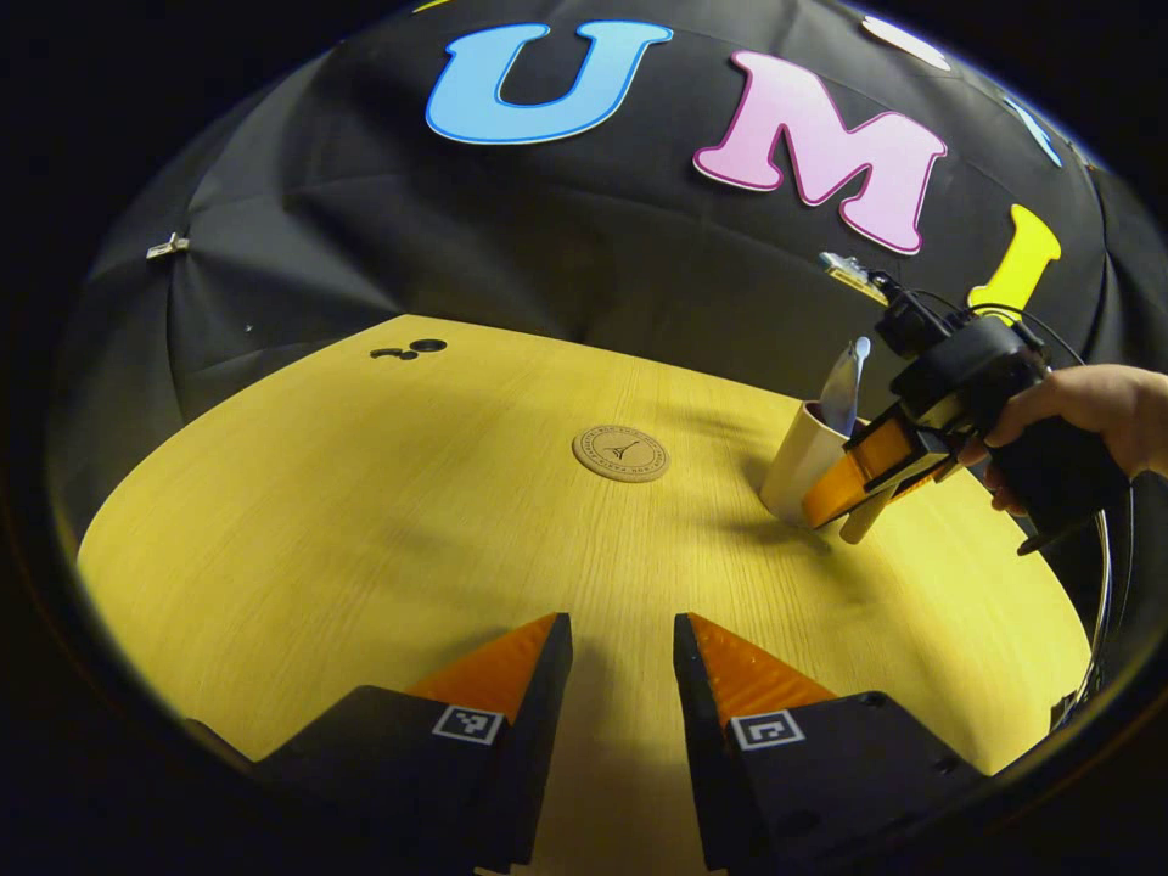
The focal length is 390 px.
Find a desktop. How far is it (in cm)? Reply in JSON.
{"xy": [341, 523], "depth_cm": 20.2}
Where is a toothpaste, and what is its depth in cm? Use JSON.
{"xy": [840, 392], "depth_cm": 30.1}
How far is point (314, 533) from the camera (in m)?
0.19
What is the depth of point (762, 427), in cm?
49.0
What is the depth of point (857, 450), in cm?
21.4
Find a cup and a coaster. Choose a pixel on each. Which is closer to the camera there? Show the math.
Cup: at (803, 462), depth ≈ 30.7 cm
Coaster: at (619, 453), depth ≈ 35.7 cm
Compare the depths: 30.7 < 35.7
Answer: cup
